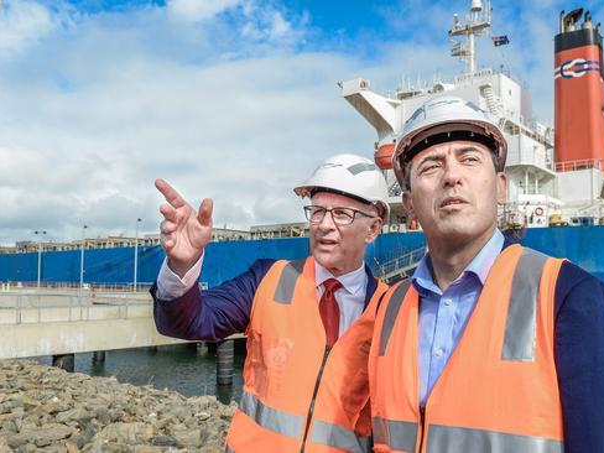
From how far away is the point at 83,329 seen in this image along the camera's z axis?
14.1 m

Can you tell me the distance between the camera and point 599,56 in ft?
70.7

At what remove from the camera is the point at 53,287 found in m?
34.1

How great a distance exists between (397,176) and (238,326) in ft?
3.60

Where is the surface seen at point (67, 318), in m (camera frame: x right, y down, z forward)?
(-7.51, 2.96, 16.43)

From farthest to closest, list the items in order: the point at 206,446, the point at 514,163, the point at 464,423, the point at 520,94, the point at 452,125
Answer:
the point at 520,94
the point at 514,163
the point at 206,446
the point at 452,125
the point at 464,423

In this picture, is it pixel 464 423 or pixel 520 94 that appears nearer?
pixel 464 423

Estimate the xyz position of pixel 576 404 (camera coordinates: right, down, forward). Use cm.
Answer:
(66, 42, 118)

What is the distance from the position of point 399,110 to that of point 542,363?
24603 mm

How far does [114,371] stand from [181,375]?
113 inches

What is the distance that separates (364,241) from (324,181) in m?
0.37

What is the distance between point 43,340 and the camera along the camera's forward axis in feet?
43.8

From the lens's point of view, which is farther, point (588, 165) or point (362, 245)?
point (588, 165)

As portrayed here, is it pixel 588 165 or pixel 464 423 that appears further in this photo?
pixel 588 165

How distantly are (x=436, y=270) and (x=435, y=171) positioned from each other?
340 mm

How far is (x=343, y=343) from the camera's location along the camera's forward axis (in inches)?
83.8

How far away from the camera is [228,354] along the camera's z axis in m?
15.6

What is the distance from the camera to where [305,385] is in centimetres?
212

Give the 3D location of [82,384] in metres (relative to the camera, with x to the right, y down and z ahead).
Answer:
(-3.96, 2.85, 9.24)

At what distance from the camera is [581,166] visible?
2171cm

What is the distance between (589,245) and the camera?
1758 cm

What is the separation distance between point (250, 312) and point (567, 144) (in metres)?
23.0

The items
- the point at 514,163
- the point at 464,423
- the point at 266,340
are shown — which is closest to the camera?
the point at 464,423
